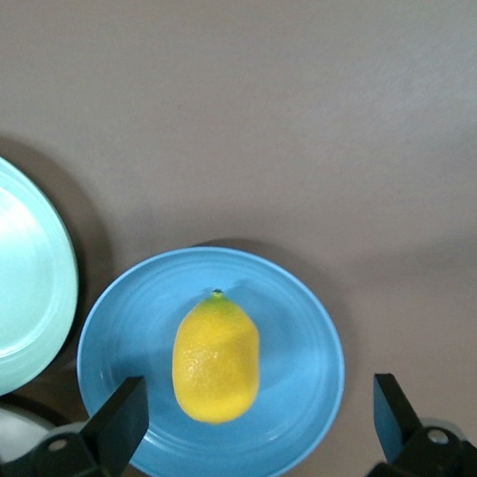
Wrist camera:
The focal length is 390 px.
Fingers closer to the plate at (130, 328) or the lemon?
Options: the lemon | the plate
the lemon
